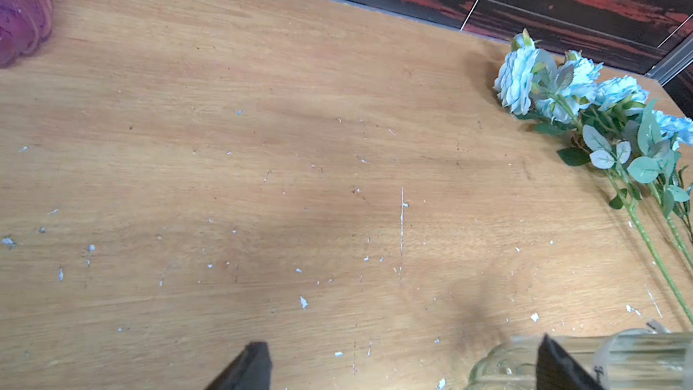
**Figure out the distance from the fingertips to the green stem near (667, 277).
[A] 99.5 cm [B] 40.6 cm [C] 63.6 cm**
[B] 40.6 cm

